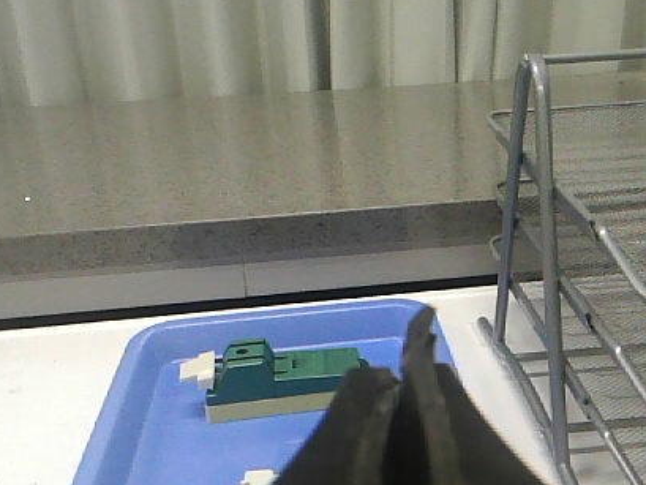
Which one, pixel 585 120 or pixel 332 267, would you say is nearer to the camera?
pixel 585 120

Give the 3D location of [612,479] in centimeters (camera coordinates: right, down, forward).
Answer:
(19.2, 15.8, 50.3)

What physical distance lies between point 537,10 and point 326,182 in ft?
2.19

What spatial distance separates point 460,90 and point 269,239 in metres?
0.60

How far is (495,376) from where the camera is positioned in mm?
628

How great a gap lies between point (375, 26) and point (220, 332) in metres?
0.76

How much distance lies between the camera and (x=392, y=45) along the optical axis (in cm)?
127.9

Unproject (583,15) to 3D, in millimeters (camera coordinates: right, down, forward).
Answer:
(443, -388, 1288)

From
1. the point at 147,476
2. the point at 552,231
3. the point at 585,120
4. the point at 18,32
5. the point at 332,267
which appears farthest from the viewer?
the point at 18,32

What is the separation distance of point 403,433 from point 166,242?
66.9 cm

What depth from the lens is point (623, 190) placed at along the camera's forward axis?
548mm

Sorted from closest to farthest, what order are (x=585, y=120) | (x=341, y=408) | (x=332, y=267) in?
1. (x=341, y=408)
2. (x=585, y=120)
3. (x=332, y=267)

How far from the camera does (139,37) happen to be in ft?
4.12

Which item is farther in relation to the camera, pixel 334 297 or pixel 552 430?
pixel 334 297

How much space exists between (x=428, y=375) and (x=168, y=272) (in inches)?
26.80

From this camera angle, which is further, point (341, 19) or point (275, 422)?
point (341, 19)

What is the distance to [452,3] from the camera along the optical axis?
1.26 metres

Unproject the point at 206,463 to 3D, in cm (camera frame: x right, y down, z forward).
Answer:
(-8.1, 15.4, 55.4)

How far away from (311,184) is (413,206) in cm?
13.4

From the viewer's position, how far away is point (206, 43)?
50.00 inches

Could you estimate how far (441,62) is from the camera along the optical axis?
128.5cm

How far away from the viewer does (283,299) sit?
793mm

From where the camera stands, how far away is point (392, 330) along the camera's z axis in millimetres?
694
